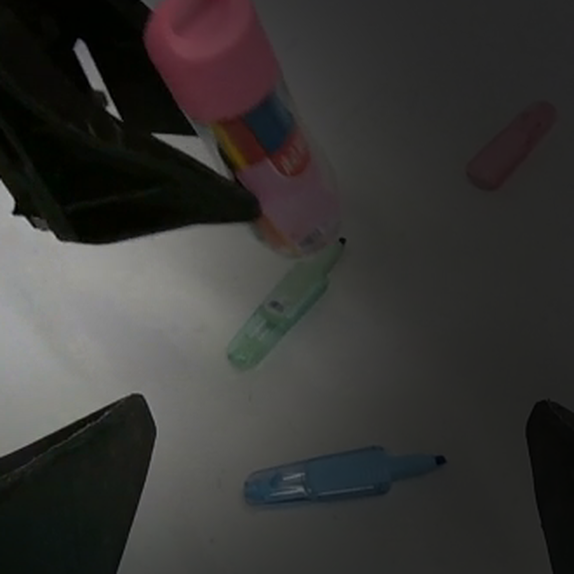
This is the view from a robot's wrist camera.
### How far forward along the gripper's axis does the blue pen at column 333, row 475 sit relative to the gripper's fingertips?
roughly 10.1 centimetres

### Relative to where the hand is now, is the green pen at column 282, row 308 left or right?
left

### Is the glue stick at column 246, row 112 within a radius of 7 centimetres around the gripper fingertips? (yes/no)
no

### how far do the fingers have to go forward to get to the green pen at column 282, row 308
roughly 21.4 centimetres

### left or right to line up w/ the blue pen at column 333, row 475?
left

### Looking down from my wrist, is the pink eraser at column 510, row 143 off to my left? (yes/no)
no

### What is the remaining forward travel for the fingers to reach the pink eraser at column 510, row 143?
roughly 32.9 centimetres

